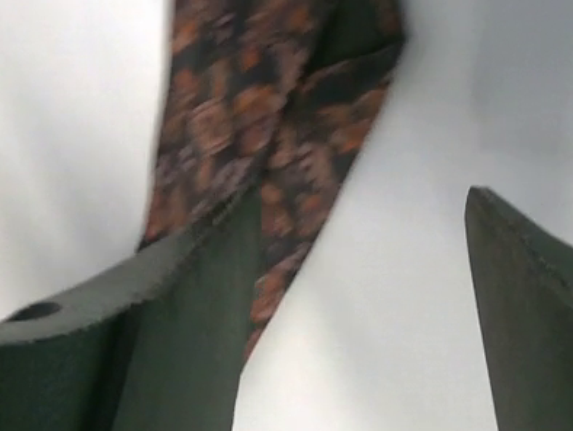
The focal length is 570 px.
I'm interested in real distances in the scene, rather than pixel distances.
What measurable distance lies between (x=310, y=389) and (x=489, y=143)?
0.422 feet

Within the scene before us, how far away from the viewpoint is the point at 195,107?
0.220 m

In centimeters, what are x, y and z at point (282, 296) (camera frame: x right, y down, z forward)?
(-0.2, 3.2, 23.5)

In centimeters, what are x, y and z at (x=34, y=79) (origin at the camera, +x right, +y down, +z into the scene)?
(-10.9, -5.9, 26.3)

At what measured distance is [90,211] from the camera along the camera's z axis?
0.899 feet

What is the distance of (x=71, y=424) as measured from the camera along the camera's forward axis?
0.062m

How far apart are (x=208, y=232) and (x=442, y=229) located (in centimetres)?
10.6

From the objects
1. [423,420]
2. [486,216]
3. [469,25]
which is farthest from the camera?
[423,420]

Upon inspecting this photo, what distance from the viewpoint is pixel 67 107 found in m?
0.258

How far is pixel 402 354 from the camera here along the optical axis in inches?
8.50

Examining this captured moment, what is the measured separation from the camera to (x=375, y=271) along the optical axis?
0.209m

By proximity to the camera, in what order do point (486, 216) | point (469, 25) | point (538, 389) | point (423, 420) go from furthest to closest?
1. point (423, 420)
2. point (469, 25)
3. point (486, 216)
4. point (538, 389)

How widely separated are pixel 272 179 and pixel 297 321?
2.35 inches

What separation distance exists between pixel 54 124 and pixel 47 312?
0.214m

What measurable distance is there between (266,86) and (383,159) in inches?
1.86

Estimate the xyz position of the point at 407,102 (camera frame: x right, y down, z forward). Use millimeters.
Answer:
(38, -36, 182)

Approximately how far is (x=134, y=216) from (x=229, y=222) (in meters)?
0.153

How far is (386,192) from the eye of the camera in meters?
0.197

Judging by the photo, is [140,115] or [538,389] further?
[140,115]

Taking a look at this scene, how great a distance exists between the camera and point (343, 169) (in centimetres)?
20.0

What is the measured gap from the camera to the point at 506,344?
4.21 inches

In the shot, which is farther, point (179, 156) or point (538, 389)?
point (179, 156)

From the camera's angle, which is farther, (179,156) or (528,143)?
(179,156)
